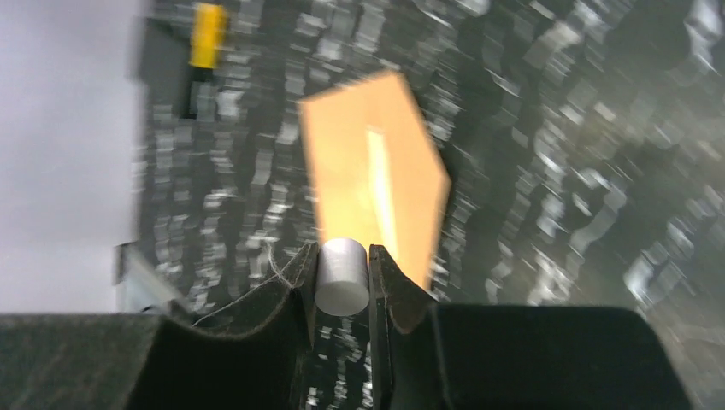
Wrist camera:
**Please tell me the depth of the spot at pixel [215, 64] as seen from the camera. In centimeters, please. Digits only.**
51.4

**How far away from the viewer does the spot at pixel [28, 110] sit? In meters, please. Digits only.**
0.578

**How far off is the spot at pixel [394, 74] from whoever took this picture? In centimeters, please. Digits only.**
35.4

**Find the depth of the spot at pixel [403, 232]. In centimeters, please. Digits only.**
36.7

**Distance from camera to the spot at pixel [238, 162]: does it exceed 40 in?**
no

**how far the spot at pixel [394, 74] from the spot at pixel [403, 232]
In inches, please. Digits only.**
6.0

